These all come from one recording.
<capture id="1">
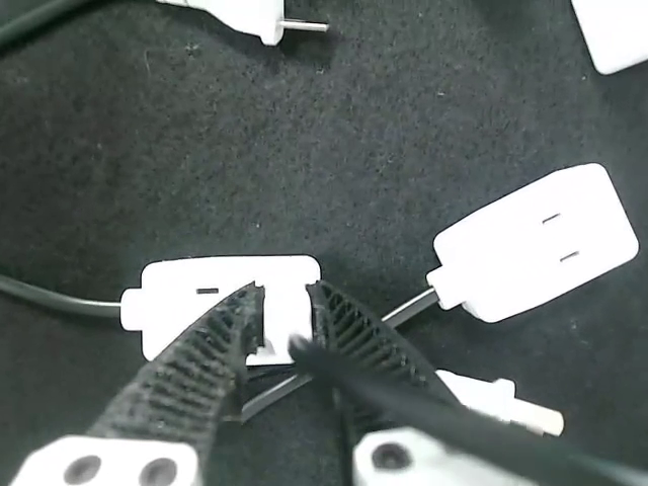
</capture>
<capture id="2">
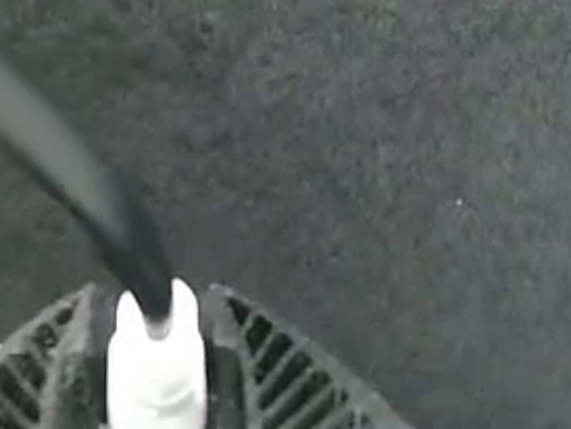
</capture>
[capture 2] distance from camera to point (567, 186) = 159 mm.
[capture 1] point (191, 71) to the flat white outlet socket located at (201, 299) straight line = 68 mm.
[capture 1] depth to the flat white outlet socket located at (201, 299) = 132 mm.
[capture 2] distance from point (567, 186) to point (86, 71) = 81 mm.
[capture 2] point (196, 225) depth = 151 mm.
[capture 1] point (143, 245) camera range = 139 mm.
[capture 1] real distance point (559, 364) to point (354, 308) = 77 mm.
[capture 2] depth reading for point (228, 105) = 154 mm.
